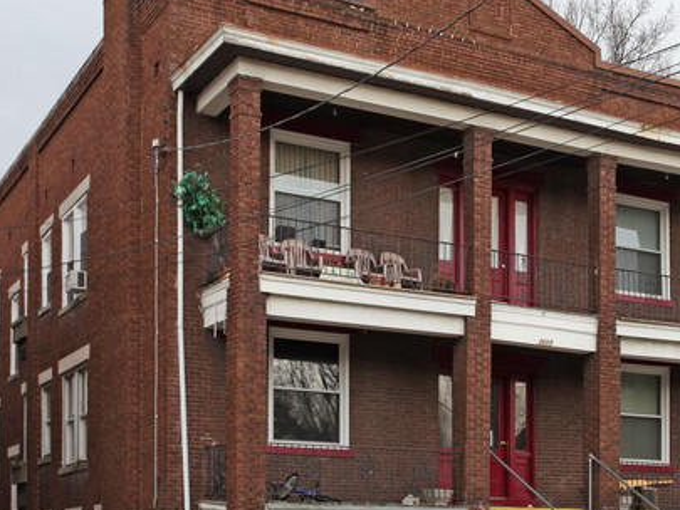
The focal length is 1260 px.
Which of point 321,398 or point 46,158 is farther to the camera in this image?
point 46,158

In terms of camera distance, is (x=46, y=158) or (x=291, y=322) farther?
(x=46, y=158)

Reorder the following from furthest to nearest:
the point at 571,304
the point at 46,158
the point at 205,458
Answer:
the point at 46,158
the point at 571,304
the point at 205,458

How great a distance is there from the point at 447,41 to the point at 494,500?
7.54m

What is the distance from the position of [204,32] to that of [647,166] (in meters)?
7.65

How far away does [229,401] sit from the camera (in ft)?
54.8

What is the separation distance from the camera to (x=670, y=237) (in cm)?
2280

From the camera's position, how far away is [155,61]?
19.2m

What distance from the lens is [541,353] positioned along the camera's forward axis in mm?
21108

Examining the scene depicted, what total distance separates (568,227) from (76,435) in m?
9.38

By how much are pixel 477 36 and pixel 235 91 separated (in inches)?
219

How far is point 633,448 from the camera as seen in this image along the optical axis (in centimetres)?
2208

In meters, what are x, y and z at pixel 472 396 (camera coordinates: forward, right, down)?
(18.29, 1.94, 2.07)

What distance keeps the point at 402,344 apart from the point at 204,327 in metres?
3.41

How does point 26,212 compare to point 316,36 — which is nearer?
point 316,36

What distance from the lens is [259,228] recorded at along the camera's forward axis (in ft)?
59.0

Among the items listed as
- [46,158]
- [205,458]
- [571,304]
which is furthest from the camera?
[46,158]

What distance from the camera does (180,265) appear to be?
18.1 m

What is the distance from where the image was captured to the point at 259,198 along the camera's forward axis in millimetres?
18114

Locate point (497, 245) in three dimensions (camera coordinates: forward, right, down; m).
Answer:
(21.12, 2.66, -0.16)

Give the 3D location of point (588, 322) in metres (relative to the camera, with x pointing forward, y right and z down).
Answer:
(19.89, 3.96, 1.08)

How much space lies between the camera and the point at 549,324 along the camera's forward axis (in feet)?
64.2

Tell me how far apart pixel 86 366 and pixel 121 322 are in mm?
2709
